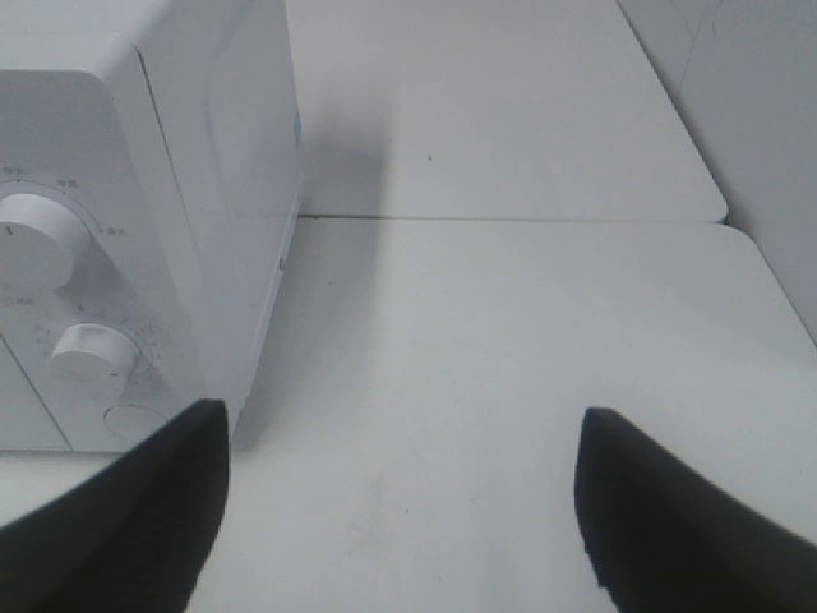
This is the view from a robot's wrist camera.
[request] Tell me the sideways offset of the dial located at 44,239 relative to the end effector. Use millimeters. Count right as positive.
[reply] -138
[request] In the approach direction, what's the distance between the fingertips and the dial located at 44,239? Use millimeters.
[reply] 139
